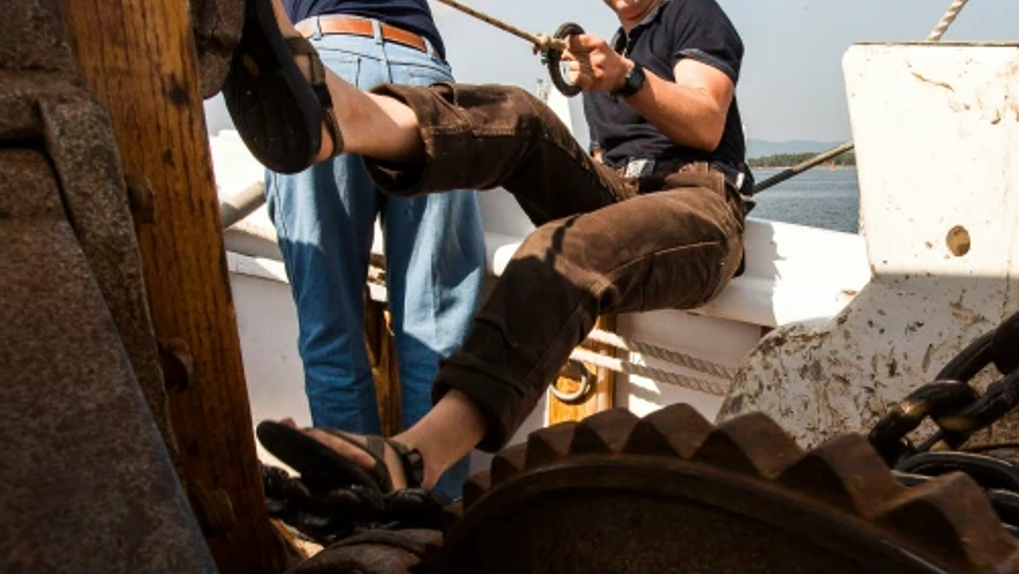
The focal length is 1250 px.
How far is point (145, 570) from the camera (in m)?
0.82
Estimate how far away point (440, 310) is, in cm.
262.6
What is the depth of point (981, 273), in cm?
156.8
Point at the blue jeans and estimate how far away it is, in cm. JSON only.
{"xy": [342, 261], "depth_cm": 250.5}
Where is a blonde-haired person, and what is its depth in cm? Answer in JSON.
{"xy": [535, 159], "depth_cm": 221.3}
